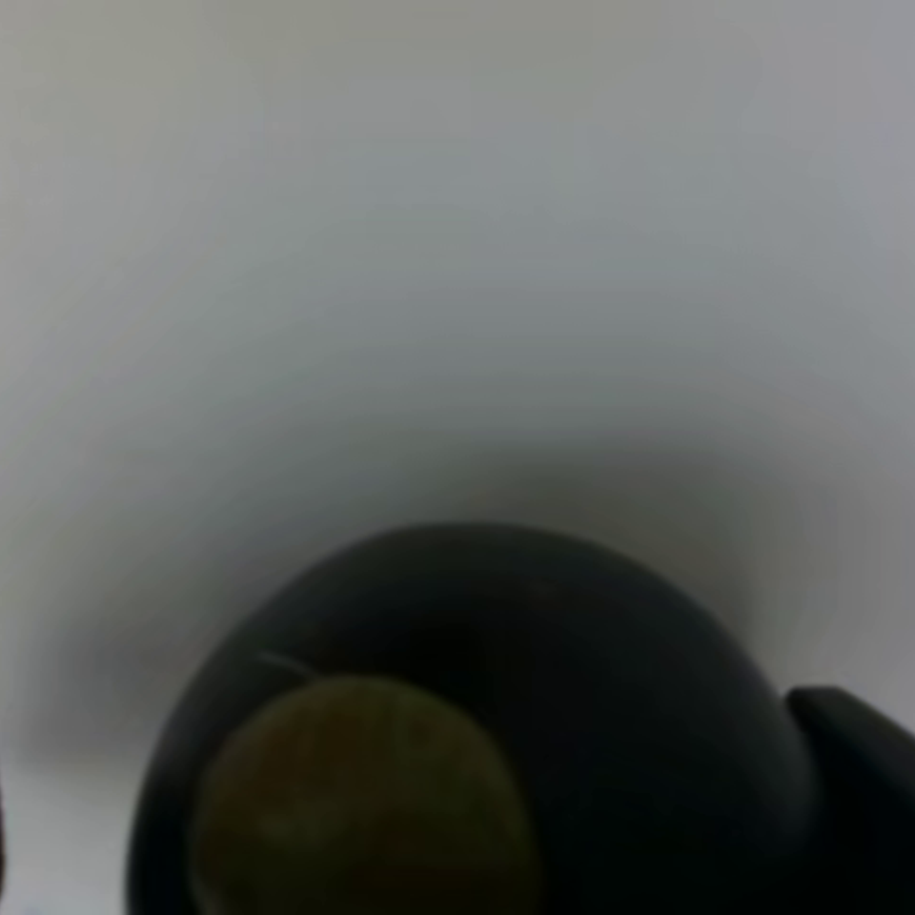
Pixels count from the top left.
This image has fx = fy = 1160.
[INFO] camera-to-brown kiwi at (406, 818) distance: 10cm.
